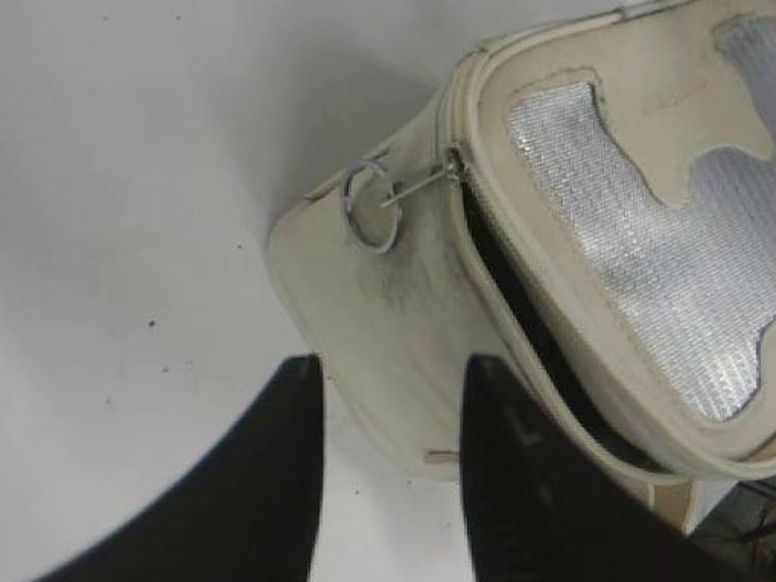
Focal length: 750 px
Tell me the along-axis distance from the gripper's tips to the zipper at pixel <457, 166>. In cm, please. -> Roughly 9.5 cm.
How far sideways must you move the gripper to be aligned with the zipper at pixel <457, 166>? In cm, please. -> For the zipper at pixel <457, 166>: 1.8 cm to the right.
